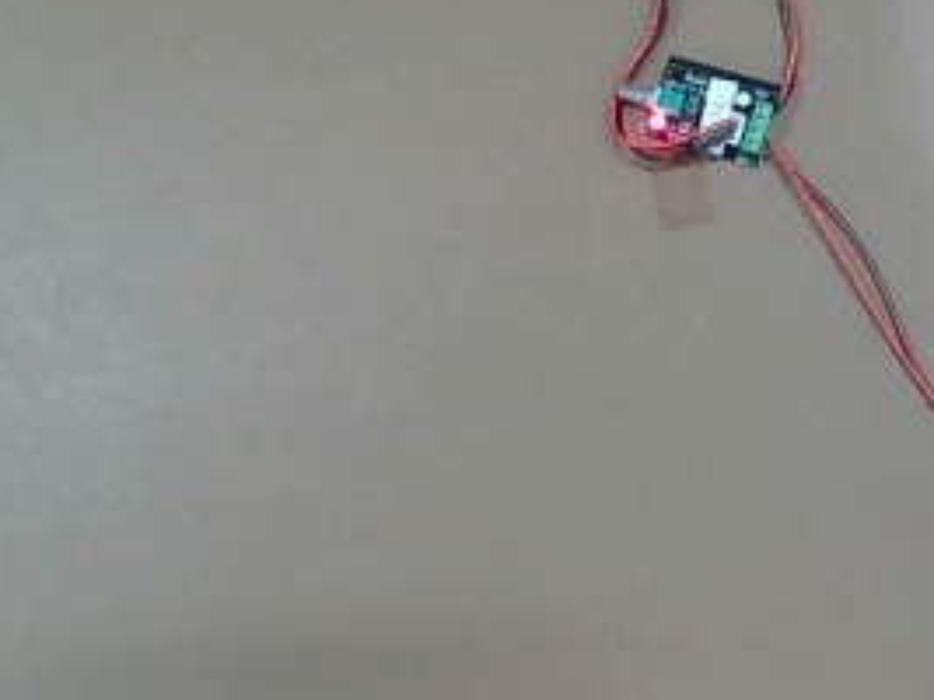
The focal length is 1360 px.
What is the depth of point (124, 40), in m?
0.60
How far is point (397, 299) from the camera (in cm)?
59.1
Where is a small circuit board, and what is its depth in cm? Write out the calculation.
Pixel: (708, 103)
Endpoints: (653, 95), (771, 129)
Size in the image = sqrt((771 - 653)**2 + (129 - 95)**2) = 123 px
Physical size ~ 5.1 cm
Distance = focal length * physical size / size in the image = 1360 * 5.1 / 123 = 56.4 cm
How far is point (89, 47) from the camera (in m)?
0.60
